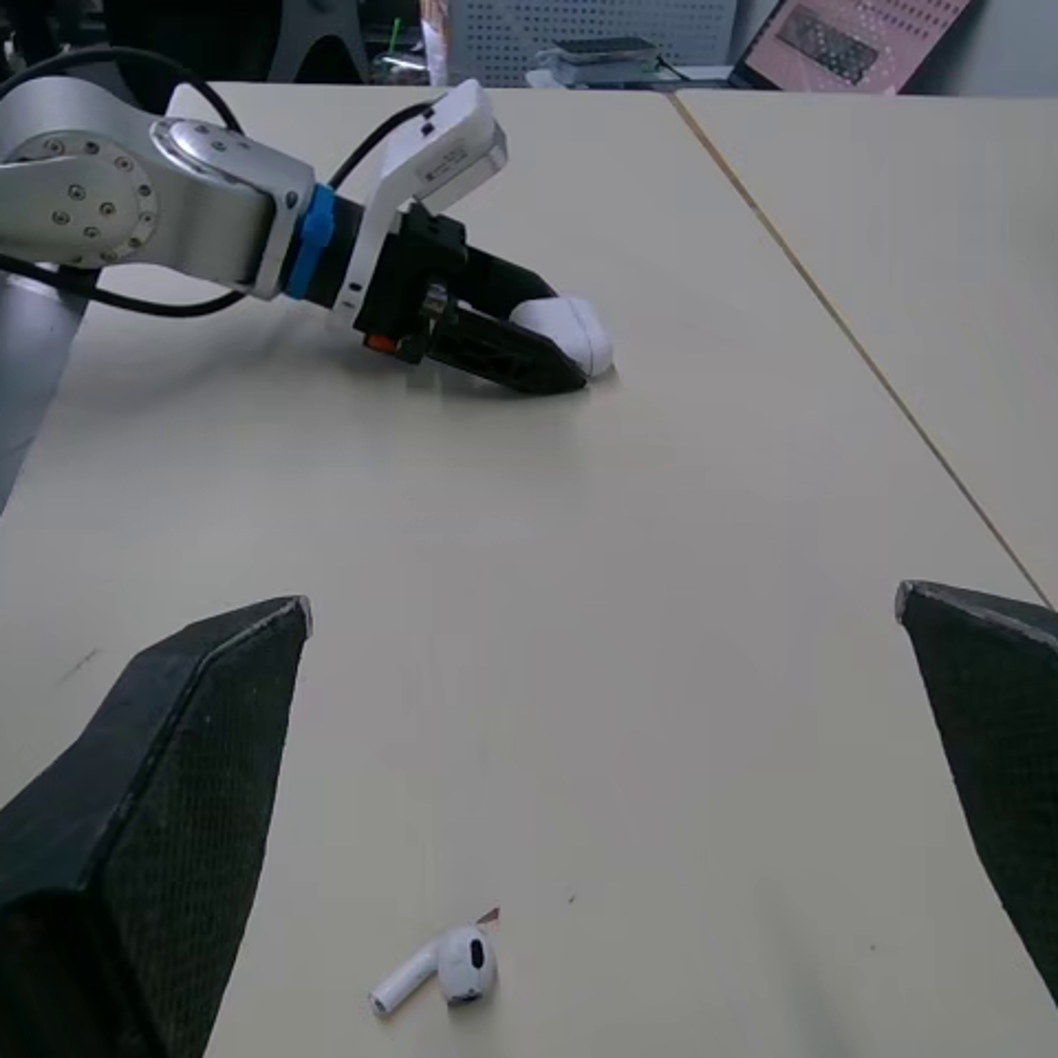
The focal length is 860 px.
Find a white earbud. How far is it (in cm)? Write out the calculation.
Position in the image: (459, 957)
Edges: (373, 1011), (492, 951)
Span in the image = √((492 − 373)² + (1011 − 951)²) = 133 px
True span ≈ 3.2 cm
Distance = focal length × true span / span in the image = 860 × 3.2 / 133 = 20.7 cm
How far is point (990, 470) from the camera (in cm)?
38.1
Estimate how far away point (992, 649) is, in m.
0.08
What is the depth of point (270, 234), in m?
0.36
